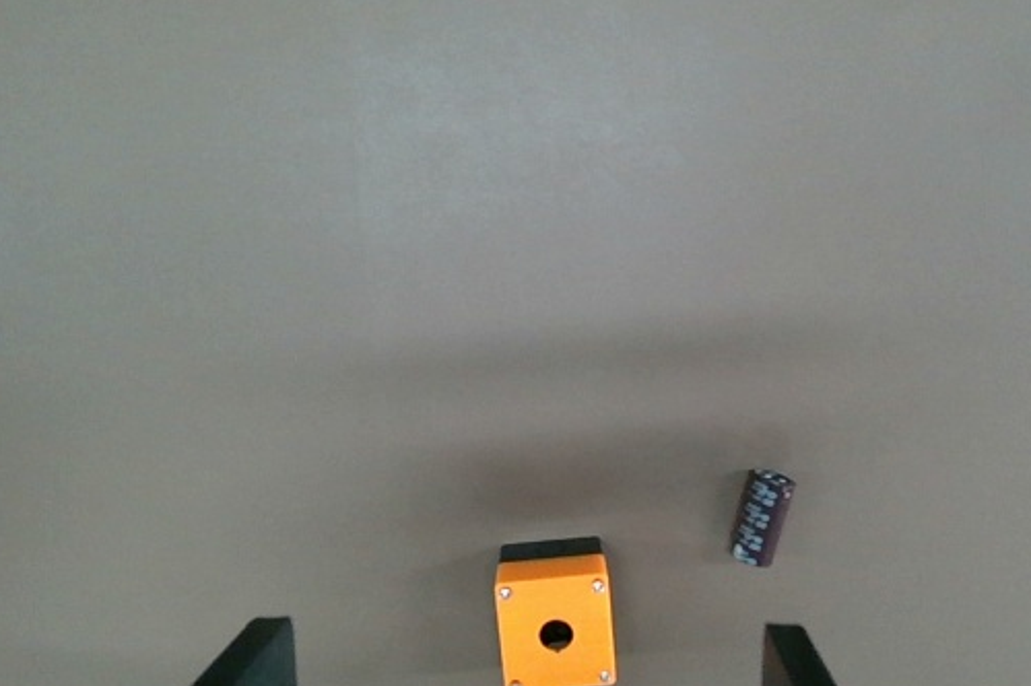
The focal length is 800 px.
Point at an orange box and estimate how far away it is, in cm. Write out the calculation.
Pixel: (553, 586)
Edges: (498, 621), (611, 610)
Size in the image = √((611 - 498)² + (621 - 610)²) = 114 px
Real size ≈ 7.2 cm
Depth = focal length · real size / size in the image = 800 · 7.2 / 114 = 50.5 cm
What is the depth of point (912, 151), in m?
0.532
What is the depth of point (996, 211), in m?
0.542
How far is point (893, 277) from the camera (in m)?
0.546
